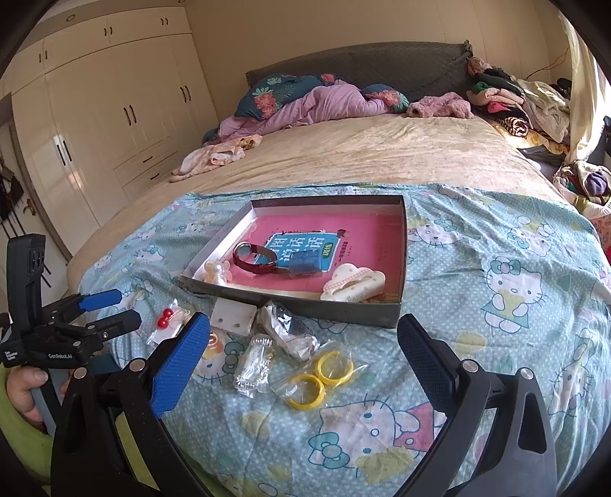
Does the camera see point (182, 254) from a shorter distance than point (260, 246)? (yes/no)
Answer: no
Work out whether point (300, 240) or point (424, 268) is the more distant one.
Answer: point (300, 240)
need distance point (300, 240) to point (182, 254)
Answer: roughly 256 mm
Give me the direct distance from point (424, 268) to point (262, 121).
Answer: roughly 1479 mm
Is point (290, 78) more remote from the camera than point (439, 423)? (yes/no)
Answer: yes
